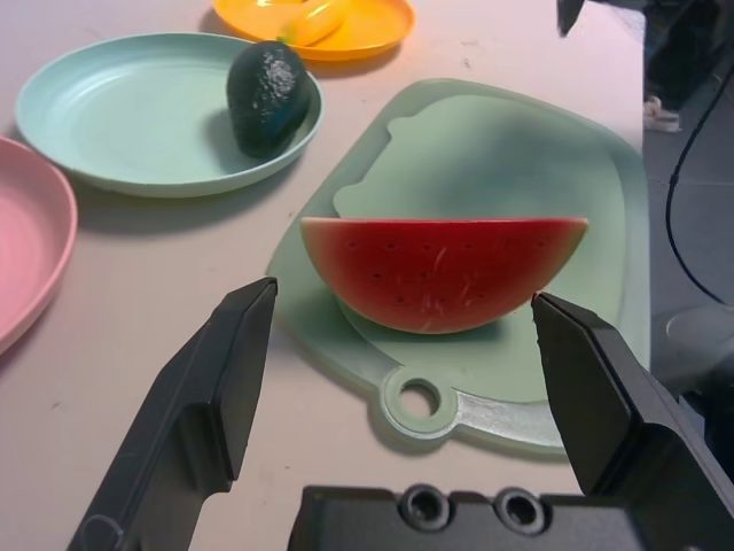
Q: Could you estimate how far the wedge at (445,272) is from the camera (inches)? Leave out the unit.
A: 8.2
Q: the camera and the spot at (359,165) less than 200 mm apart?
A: Nope
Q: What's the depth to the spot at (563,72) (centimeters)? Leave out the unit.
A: 48.1
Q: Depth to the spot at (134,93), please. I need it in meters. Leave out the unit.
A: 0.351
